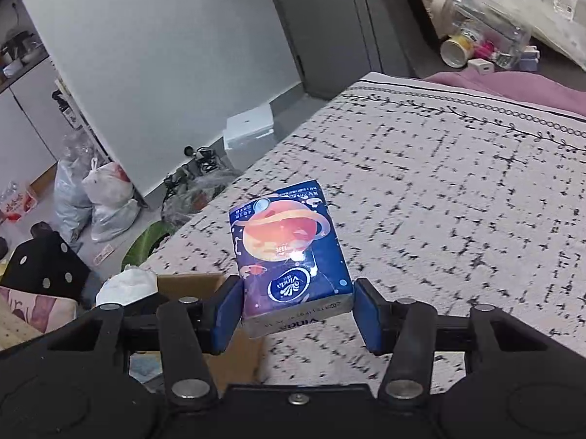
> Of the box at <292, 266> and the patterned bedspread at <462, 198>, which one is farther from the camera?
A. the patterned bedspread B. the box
A
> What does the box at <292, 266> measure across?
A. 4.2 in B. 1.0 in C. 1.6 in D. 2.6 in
C
